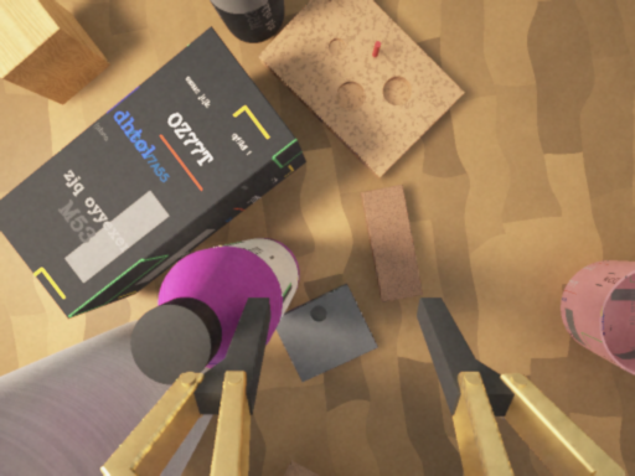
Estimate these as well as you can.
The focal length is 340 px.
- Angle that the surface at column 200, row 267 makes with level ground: 61 degrees
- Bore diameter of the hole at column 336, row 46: 14 mm
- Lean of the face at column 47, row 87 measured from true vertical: 0 degrees
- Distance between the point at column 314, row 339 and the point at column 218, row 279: 152 mm
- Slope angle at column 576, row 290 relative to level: 87 degrees
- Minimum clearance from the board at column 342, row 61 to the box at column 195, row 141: 19 mm
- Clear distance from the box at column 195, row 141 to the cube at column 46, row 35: 78 mm
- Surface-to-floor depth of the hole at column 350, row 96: 5 mm
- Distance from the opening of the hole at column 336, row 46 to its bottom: 4 mm
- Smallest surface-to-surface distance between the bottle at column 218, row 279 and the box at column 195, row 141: 22 mm
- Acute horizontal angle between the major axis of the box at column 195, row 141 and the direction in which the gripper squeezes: 37 degrees
